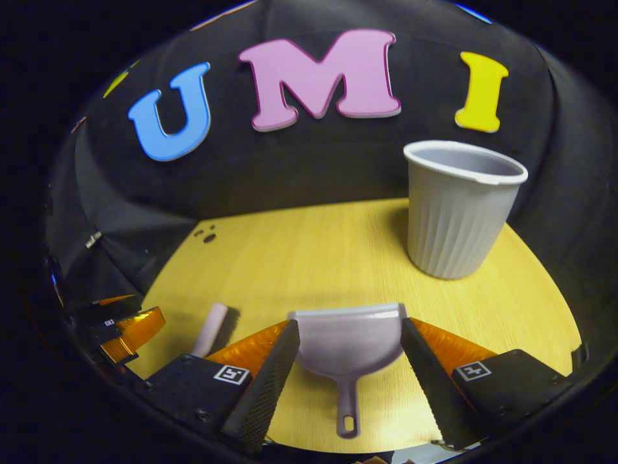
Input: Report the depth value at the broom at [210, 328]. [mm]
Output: 331
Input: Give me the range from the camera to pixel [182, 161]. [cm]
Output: 49.8
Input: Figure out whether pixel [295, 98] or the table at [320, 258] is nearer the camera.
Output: pixel [295, 98]
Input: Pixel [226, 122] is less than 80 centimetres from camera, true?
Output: Yes
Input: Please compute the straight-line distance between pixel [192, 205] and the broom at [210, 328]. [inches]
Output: 19.9
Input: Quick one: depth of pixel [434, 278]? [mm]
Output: 379
